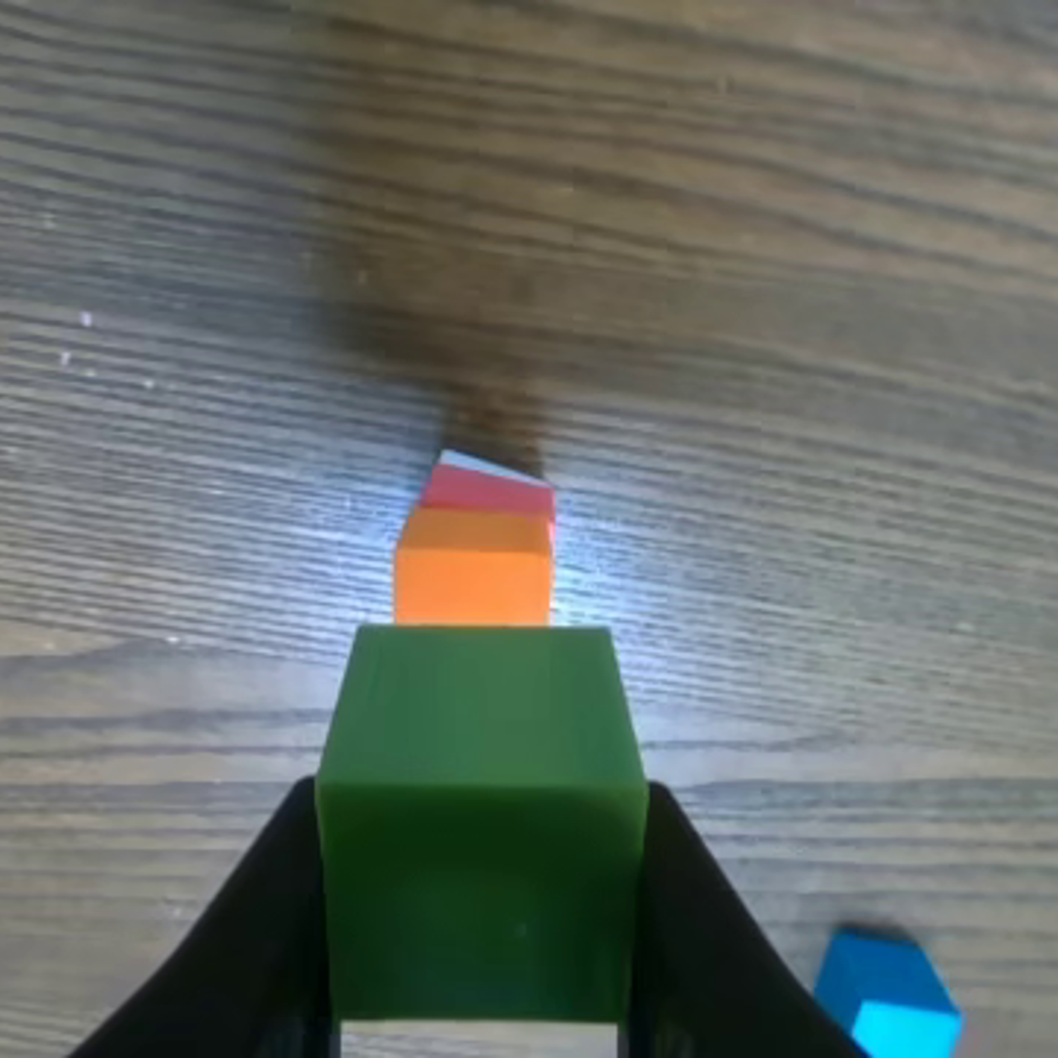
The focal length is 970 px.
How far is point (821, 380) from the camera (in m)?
0.22
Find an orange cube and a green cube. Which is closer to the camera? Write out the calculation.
Orange cube: at (471, 574), depth ~ 16.8 cm
Green cube: at (480, 809), depth ~ 7.7 cm
Depths: 7.7 < 16.8
Closer to the camera: green cube
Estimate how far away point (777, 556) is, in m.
0.23
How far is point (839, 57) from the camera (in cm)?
20.3
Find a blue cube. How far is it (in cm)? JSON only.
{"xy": [883, 991], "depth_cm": 24.2}
